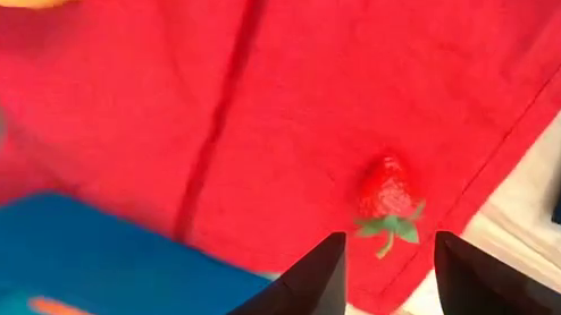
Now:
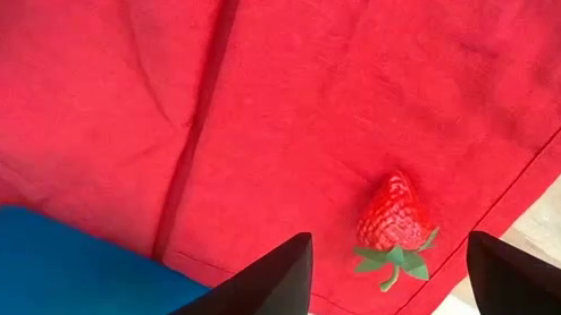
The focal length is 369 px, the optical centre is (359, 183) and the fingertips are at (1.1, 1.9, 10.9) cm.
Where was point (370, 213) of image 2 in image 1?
[368, 187]
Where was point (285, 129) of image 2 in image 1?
[296, 118]
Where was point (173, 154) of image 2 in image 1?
[198, 143]
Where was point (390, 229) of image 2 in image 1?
[386, 199]
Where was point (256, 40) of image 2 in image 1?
[276, 43]
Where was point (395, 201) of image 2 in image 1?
[390, 176]
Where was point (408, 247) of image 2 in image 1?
[401, 214]
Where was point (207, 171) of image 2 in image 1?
[228, 157]
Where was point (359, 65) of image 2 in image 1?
[359, 64]
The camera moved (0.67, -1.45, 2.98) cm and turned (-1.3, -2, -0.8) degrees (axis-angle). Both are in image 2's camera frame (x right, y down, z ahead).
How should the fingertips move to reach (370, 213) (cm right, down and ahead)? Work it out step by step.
In image 1: (368, 187)
Lens distortion: small
Corrected for the turn = (368, 187) rotated by (1.3, 2, 0.8) degrees = (381, 179)
Parallax in y = 179 - 213 = -34 px
Pixels from centre = 179 - 183 = -4 px
Depth = (focal length × move down - pixels from centre × move ahead) / parallax = (369 × (-1.45) - (-4) × 2.98) / (-34) = (-535.05 - (-11.92)) / (-34) = -523.13 / (-34) = 15.4 cm
Right of the camera = (x - centre x) × depth / focal length = (370 - 359) × 15.4 / 369 = 0.5 cm
Down from the camera = (y - centre y) × depth / focal length = (213 - 183) × 15.4 / 369 = 1.3 cm
Offset = (right, down, depth) - fingertips = (0.5, 1.3, 15.4) - (1.1, 1.9, 10.9) = (-0.6, -0.6, 4.5) cm
If I closed now, would that point be between the fingertips? no
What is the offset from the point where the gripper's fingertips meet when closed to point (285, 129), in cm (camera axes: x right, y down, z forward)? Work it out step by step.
In image 1: (296, 118)
Lens distortion: small
Corrected for the turn = (296, 118) rotated by (1.3, 2, 0.8) degrees = (310, 109)
Parallax in x = 310 - 285 = 25 px
Pixels from centre = 310 - 359 = -49 px
Depth = (focal length × move right - pixels from centre × move ahead) / parallax = (369 × 0.67 - (-49) × 2.98) / 25 = (247.23 - (-146.02)) / 25 = 393.25 / 25 = 15.7 cm
Right of the camera = (x - centre x) × depth / focal length = (285 - 359) × 15.7 / 369 = -3.1 cm
Down from the camera = (y - centre y) × depth / focal length = (129 - 183) × 15.7 / 369 = -2.3 cm
Offset = (right, down, depth) - fingertips = (-3.1, -2.3, 15.7) - (1.1, 1.9, 10.9) = (-4.2, -4.2, 4.8) cm
If I closed now, would that point be between the fingertips? no
